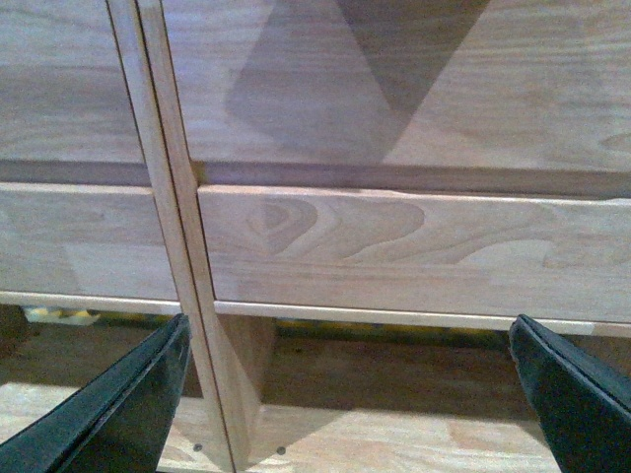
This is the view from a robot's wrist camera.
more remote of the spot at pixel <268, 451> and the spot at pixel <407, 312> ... The spot at pixel <268, 451>
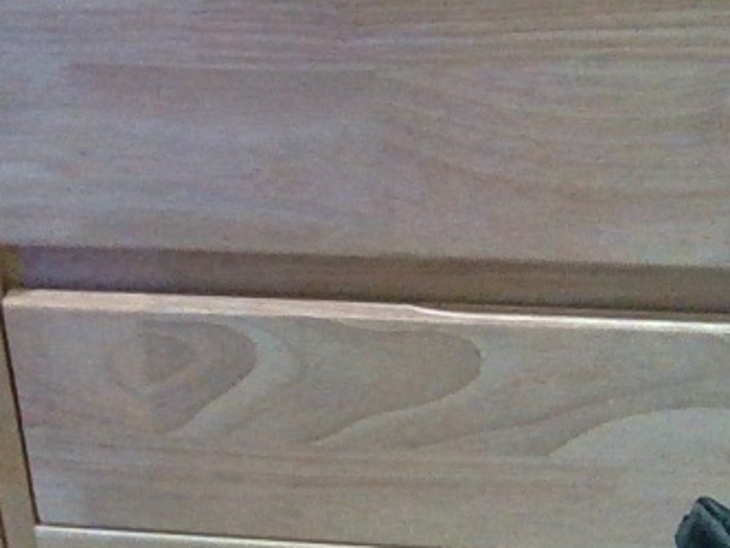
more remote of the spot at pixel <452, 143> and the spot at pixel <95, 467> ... The spot at pixel <95, 467>
